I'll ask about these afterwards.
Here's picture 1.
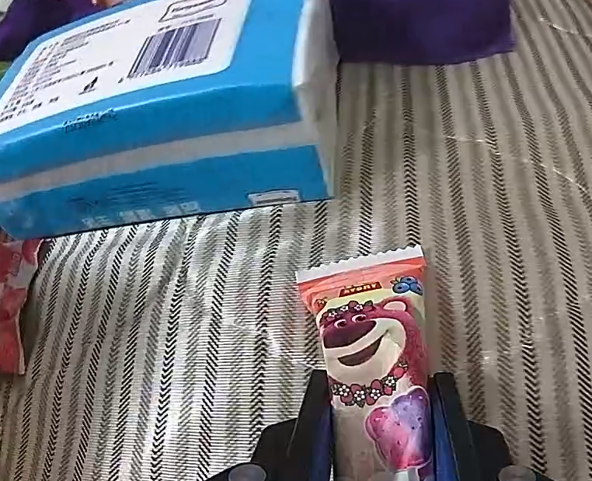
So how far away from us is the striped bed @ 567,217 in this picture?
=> 14.2 centimeters
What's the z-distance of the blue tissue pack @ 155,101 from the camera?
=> 13.6 centimeters
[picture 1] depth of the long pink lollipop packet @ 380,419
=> 10.1 centimeters
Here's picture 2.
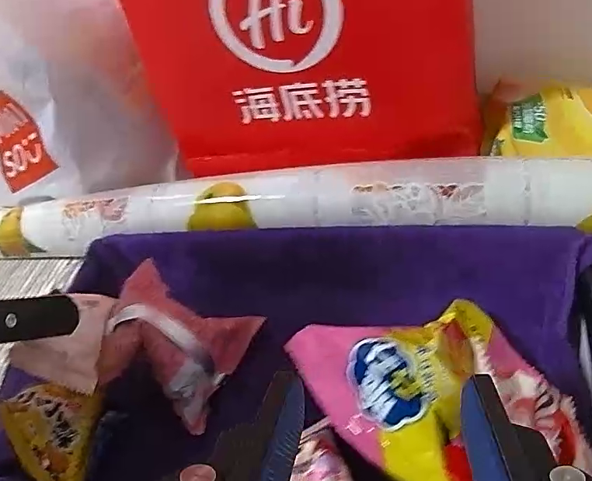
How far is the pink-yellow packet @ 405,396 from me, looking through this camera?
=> 16.8 centimeters
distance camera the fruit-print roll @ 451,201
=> 25.4 centimeters
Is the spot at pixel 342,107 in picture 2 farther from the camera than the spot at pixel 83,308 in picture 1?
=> Yes
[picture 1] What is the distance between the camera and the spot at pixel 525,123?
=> 17.0 centimeters
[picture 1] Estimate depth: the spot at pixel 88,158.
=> 15.6 centimeters
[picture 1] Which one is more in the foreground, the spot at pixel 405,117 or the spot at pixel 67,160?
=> The spot at pixel 67,160
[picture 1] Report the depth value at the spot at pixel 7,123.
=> 15.8 centimeters
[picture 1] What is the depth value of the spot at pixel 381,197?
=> 16.5 centimeters
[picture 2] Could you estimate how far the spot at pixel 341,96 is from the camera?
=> 29.2 centimeters
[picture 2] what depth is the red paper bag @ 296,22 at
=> 26.4 centimeters
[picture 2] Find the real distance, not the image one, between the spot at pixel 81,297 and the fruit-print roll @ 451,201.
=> 20.7 centimeters
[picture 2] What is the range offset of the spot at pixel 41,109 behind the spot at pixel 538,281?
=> 11.0 centimeters
